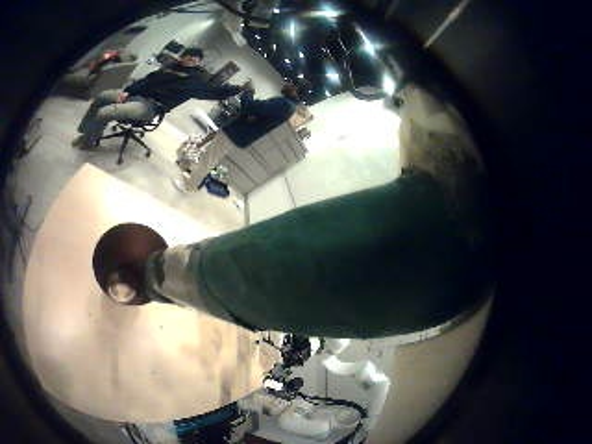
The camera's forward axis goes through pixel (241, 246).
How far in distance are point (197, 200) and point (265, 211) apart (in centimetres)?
97.7

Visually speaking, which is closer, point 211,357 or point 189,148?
point 211,357

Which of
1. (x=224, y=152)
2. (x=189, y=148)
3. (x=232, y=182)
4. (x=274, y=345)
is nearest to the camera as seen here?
(x=274, y=345)

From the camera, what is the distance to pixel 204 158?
3.652 feet

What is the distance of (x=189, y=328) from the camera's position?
37.4 centimetres

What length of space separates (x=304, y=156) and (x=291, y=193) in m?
0.668

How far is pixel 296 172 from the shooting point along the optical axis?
174.2 cm

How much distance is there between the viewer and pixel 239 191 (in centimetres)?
244.8

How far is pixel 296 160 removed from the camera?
1.787 meters

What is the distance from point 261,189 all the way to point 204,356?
2310mm

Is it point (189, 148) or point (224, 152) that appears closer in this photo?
point (224, 152)

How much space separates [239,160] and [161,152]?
1091mm

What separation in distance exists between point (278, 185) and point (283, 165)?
353 mm

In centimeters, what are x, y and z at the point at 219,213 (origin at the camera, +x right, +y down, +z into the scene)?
(-32.1, -44.8, 184.9)

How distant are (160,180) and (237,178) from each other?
50.84 inches

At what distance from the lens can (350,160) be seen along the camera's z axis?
116.4cm

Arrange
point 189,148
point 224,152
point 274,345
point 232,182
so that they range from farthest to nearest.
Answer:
point 232,182, point 189,148, point 224,152, point 274,345

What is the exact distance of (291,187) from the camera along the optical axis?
174.9 cm

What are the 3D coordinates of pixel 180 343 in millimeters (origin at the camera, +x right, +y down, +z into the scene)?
(-183, 285, 333)

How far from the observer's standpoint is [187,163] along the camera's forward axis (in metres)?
1.584

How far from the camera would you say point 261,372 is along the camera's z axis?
51.3cm

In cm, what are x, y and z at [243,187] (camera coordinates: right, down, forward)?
(0.9, -105.3, 236.9)

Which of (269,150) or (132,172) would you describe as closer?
(132,172)
